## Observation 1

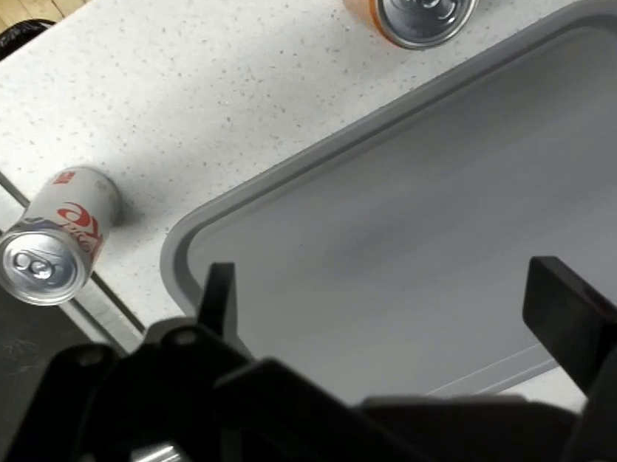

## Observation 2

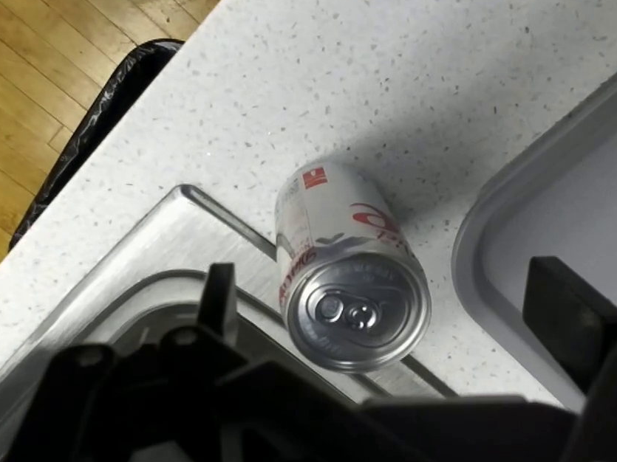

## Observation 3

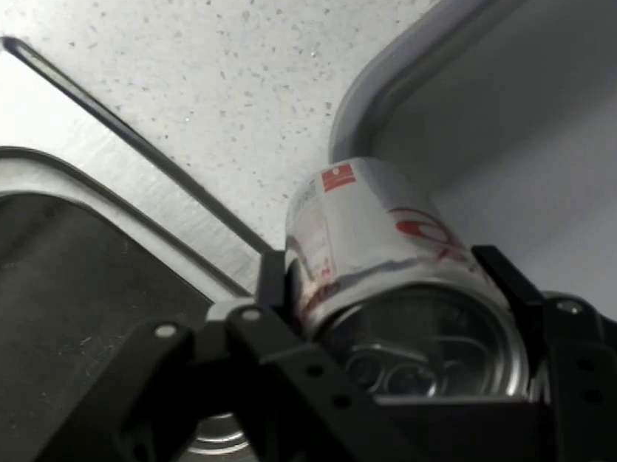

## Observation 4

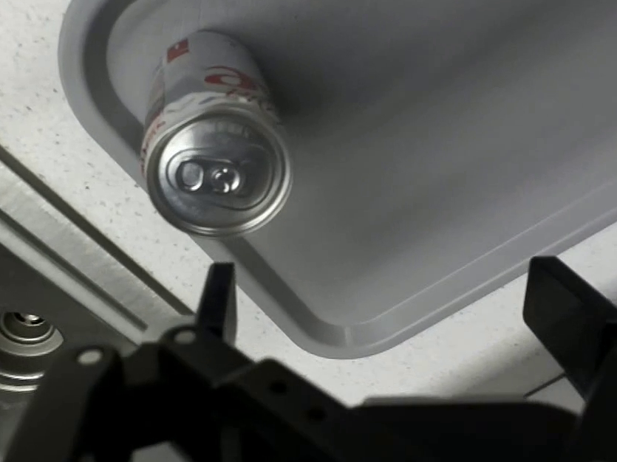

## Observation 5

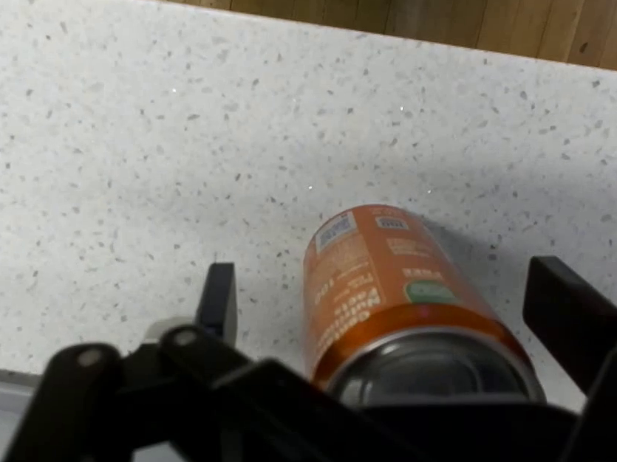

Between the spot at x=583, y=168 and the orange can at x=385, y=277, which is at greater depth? the spot at x=583, y=168
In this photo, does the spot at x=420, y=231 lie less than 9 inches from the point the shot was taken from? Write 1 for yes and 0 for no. 1
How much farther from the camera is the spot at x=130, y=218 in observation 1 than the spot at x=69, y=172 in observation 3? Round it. 7 inches
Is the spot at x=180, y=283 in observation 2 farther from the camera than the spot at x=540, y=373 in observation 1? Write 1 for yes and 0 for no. 0
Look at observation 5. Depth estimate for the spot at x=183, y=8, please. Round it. around 8 inches
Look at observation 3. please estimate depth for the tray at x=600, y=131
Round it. around 11 inches
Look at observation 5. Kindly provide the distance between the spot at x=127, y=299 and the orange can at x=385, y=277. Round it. around 5 inches
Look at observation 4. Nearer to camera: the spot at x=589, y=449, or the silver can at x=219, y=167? the spot at x=589, y=449
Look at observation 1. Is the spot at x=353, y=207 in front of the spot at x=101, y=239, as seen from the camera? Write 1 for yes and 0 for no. 0
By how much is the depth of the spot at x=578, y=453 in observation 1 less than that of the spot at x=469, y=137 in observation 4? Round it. 10 inches
